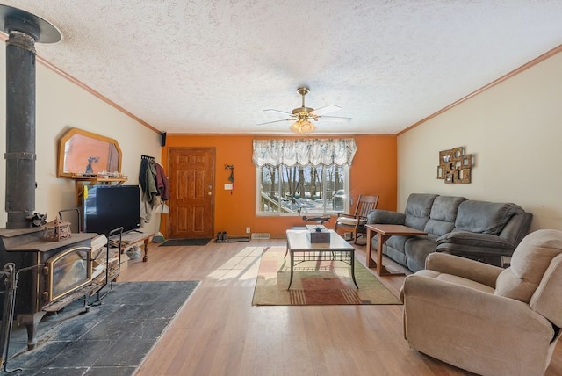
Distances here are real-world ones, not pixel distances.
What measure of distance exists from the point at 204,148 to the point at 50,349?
4.17m

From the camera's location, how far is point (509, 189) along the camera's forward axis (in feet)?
9.04

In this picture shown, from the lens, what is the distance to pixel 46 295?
70.9 inches

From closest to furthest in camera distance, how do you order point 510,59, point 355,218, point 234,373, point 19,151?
point 234,373
point 19,151
point 510,59
point 355,218

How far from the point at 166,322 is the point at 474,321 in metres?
2.35

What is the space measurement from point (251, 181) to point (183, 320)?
3541mm

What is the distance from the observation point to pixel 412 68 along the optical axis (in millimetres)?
2514

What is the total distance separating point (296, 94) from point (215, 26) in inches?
59.2

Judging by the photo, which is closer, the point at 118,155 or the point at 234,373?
the point at 234,373

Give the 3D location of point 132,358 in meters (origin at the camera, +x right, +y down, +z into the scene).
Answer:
(-1.05, 1.20, 1.67)

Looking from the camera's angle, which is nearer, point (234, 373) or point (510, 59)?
point (234, 373)

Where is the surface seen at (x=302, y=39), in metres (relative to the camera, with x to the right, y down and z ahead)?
(0.18, -1.28, 2.04)

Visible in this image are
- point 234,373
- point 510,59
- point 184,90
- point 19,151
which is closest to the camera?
point 234,373

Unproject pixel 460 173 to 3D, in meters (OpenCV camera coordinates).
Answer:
(2.67, -0.22, 3.52)

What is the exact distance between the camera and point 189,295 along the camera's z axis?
262 cm

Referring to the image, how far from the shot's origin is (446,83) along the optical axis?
2.91 m

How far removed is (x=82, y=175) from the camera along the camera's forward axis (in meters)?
2.86

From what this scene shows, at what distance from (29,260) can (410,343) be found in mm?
2864

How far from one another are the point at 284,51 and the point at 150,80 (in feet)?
5.53

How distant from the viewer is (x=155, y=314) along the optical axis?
2258mm

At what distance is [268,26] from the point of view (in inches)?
74.3

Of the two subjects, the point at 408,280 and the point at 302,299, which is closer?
the point at 408,280

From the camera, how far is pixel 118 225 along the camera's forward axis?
3.22 metres
